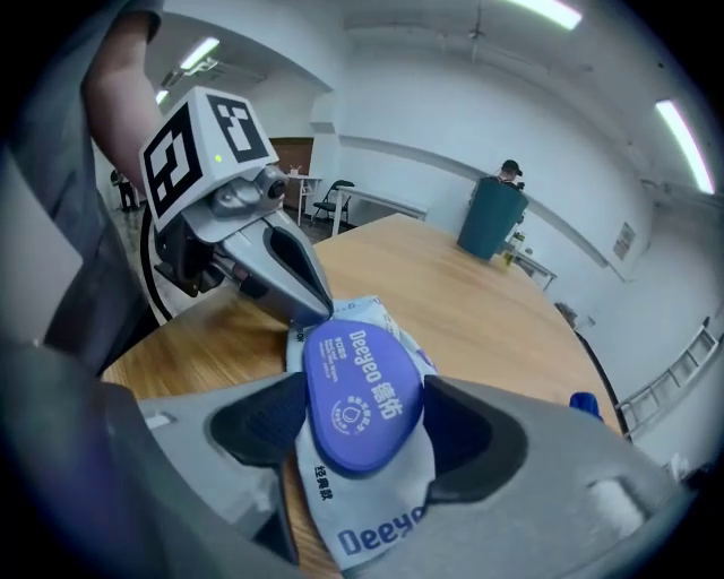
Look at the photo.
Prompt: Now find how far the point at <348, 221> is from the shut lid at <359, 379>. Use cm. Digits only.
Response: 290.3

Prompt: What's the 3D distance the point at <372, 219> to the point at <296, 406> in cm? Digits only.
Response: 277.9

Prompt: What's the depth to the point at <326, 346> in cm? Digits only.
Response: 11.1

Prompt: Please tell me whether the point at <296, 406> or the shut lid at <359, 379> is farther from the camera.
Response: shut lid at <359, 379>

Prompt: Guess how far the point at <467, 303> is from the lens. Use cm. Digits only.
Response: 27.7

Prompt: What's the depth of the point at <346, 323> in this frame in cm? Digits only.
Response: 13.7

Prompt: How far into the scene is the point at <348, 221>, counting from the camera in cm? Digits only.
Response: 272.1

